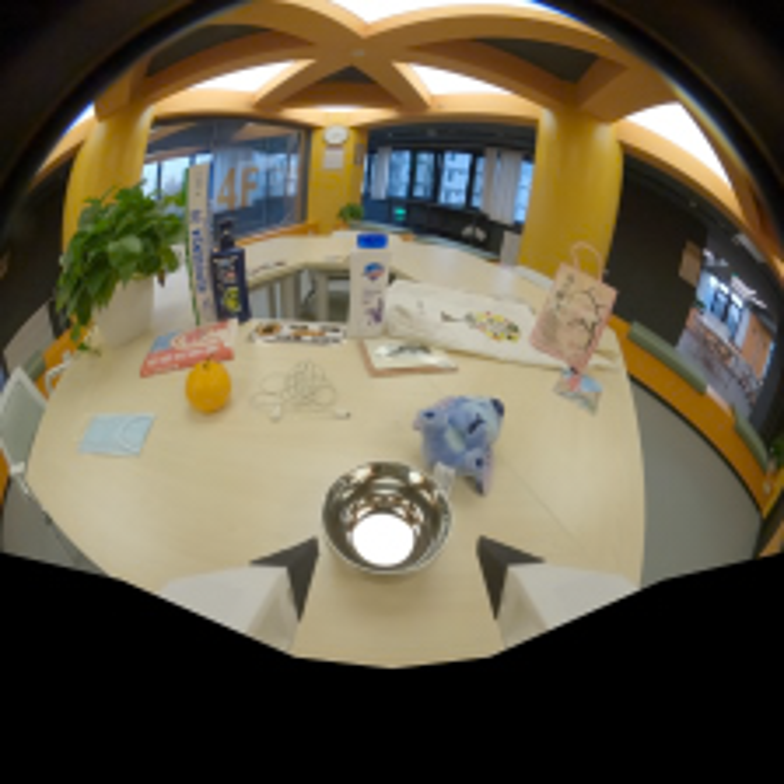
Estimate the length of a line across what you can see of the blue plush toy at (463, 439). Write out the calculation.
True span ≈ 8.8 cm
Edges: (417, 428), (492, 446)
Apparent span = √((492 − 417)² + (446 − 428)²) = 77 px
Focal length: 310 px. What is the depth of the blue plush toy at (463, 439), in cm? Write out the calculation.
Depth = focal length × true span / apparent span = 310 × 8.8 / 77 = 35.4 cm
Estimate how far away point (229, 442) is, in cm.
35.3
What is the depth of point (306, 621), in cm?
20.2
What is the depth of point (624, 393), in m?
0.551
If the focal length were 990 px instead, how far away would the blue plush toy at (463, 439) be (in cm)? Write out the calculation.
Depth = focal length × true span / apparent span = 990 × 8.8 / 77 = 113.1 cm
